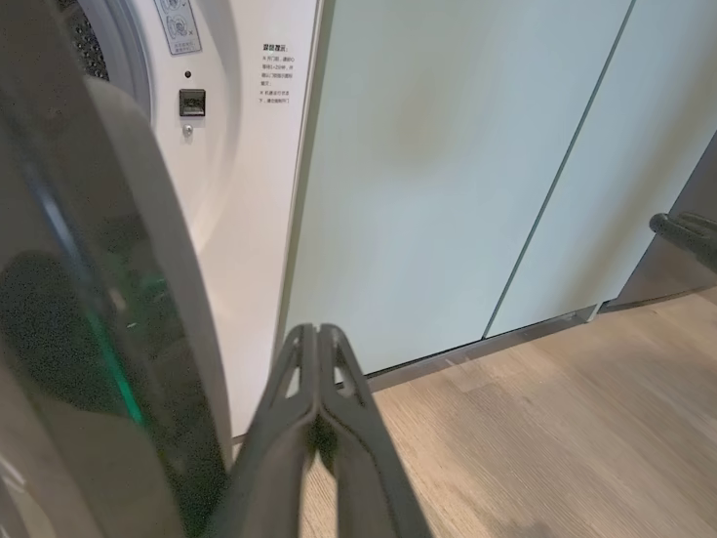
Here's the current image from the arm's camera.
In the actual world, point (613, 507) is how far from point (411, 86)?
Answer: about 68.7 cm
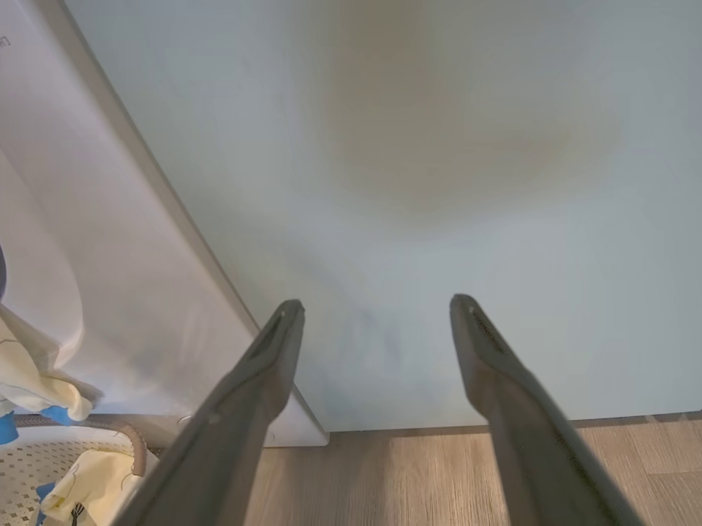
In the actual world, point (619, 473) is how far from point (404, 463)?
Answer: about 25.2 cm
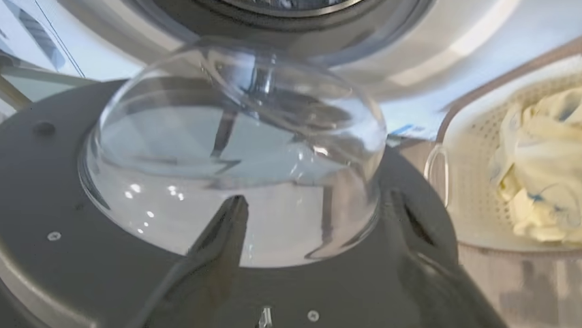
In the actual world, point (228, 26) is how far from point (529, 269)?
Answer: about 58.2 cm
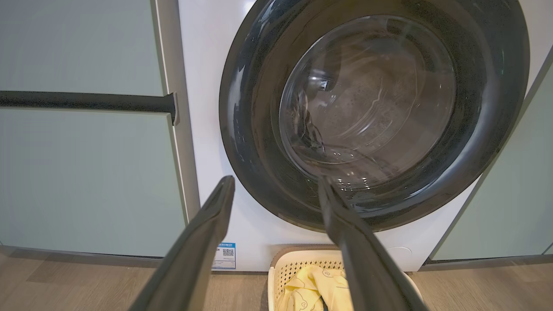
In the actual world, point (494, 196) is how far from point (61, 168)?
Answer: about 89.3 cm
